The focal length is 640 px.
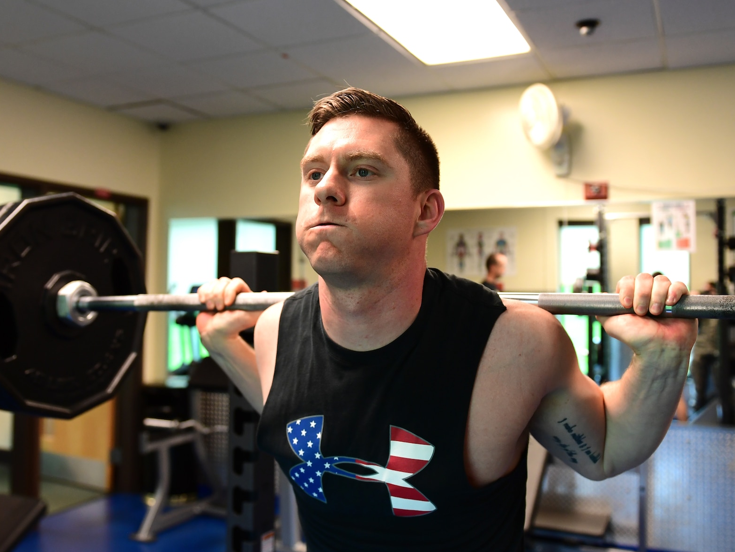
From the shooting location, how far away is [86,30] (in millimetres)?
3112

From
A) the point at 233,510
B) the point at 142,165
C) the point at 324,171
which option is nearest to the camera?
the point at 324,171

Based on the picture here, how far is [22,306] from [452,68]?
266 cm

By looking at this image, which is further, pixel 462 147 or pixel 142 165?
pixel 142 165

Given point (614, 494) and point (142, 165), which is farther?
point (142, 165)

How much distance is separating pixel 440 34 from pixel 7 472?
4.30 metres

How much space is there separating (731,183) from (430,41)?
68.3 inches

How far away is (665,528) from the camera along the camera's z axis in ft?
10.6

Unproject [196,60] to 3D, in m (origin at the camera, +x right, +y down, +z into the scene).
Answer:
(-0.91, -1.15, 3.47)

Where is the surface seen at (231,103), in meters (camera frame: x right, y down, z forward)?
(-0.90, -1.14, 4.28)

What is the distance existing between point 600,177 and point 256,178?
2316 millimetres

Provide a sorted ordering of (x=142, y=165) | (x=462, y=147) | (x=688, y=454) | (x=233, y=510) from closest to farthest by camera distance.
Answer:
(x=233, y=510), (x=688, y=454), (x=462, y=147), (x=142, y=165)

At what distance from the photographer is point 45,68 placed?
3643 mm

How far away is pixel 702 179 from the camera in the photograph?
329 cm

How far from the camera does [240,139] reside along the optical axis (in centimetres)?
458

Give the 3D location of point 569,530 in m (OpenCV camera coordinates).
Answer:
(1.04, 1.31, 3.22)

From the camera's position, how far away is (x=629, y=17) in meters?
2.72

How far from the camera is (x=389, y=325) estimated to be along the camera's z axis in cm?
102

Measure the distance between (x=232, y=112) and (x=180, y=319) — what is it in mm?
3208

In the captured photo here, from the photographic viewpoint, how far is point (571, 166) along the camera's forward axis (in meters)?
3.56

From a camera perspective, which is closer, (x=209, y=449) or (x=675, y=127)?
(x=675, y=127)

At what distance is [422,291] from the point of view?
1.06 meters

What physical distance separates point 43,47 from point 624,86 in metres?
3.06
